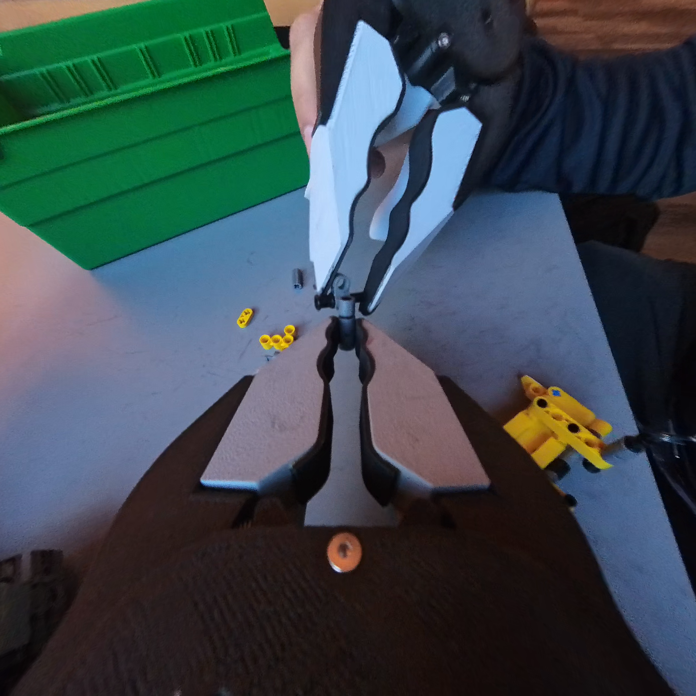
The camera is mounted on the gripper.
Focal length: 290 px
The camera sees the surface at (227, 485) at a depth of 6.4 cm.
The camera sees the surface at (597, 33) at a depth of 207.1 cm.
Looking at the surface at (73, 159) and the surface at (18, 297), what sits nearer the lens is the surface at (73, 159).
